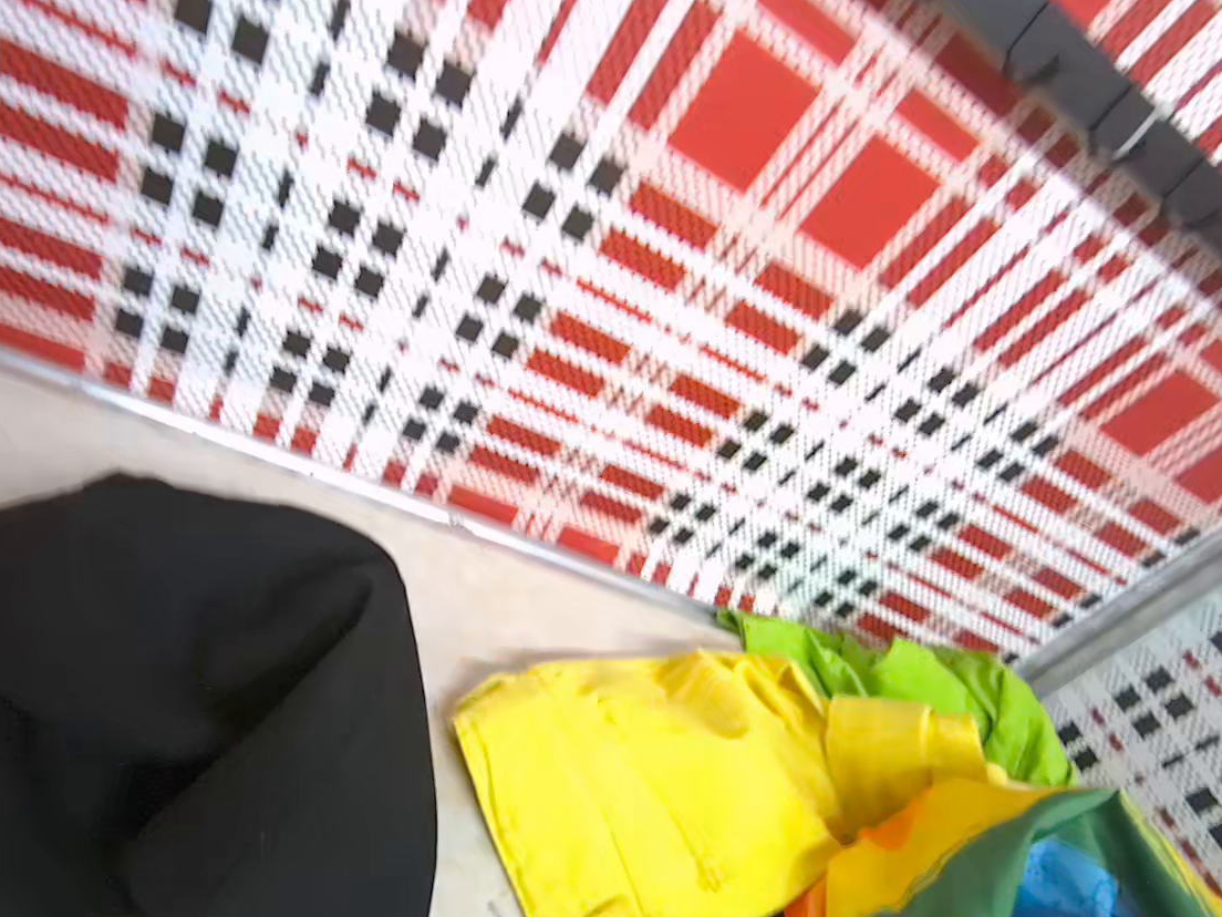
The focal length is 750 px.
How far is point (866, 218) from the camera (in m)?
0.514
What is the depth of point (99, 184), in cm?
46.4
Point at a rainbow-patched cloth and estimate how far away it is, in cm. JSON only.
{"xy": [952, 855], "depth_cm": 40.0}
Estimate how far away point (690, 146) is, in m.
0.475
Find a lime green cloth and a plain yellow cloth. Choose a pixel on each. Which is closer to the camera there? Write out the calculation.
Lime green cloth: pixel (952, 679), depth ≈ 67.6 cm
Plain yellow cloth: pixel (680, 781), depth ≈ 46.9 cm
Depths: 46.9 < 67.6
Closer to the camera: plain yellow cloth
